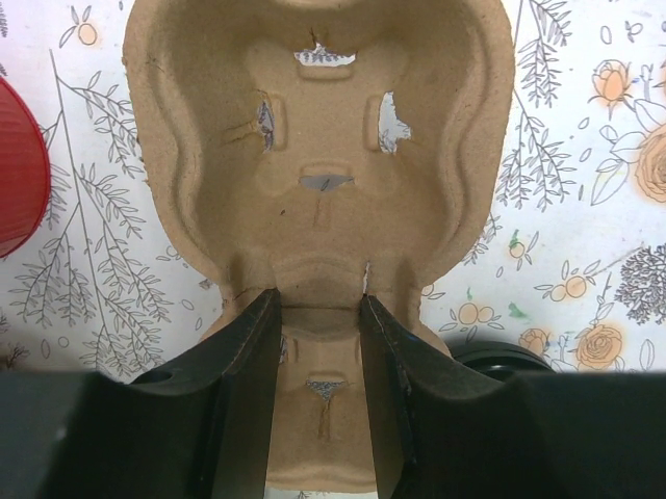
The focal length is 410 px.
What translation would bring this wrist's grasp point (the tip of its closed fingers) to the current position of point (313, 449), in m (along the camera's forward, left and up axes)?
(0.030, 0.004, -0.069)

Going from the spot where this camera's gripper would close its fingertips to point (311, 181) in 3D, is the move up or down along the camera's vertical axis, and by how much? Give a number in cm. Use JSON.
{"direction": "up", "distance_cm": 4.6}

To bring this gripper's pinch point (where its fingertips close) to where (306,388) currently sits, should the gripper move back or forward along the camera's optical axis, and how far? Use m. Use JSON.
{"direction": "forward", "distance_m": 0.042}

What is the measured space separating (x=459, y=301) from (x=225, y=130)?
0.15 m

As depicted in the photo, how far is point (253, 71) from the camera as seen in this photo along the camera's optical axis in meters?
0.14

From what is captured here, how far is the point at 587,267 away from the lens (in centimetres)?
22.0

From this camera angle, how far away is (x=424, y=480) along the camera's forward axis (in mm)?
66

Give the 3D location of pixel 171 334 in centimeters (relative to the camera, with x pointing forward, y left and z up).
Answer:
(22.2, 8.4, -4.4)

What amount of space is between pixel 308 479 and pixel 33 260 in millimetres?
174

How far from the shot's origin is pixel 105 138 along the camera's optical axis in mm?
193

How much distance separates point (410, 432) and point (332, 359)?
122 millimetres

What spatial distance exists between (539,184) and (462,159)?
11.5 centimetres

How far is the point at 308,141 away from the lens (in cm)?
15.5

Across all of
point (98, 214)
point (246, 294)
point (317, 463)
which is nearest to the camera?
point (246, 294)

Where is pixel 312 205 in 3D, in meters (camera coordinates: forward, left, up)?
(0.153, 0.005, 0.018)

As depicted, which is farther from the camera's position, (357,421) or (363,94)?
(357,421)

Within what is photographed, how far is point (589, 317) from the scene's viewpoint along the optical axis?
0.748ft

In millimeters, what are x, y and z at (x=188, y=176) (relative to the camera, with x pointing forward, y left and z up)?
(125, 42, 24)

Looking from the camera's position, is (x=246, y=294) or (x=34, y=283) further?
(x=34, y=283)

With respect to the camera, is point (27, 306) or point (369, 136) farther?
point (27, 306)

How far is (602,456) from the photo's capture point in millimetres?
29

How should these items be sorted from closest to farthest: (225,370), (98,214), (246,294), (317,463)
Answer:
1. (225,370)
2. (246,294)
3. (317,463)
4. (98,214)

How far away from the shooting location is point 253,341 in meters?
0.10

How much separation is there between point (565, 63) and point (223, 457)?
219 millimetres

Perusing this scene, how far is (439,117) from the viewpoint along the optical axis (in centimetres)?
11.8

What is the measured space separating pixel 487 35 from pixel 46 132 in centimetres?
19.5

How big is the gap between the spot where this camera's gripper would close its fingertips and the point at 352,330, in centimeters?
1.5
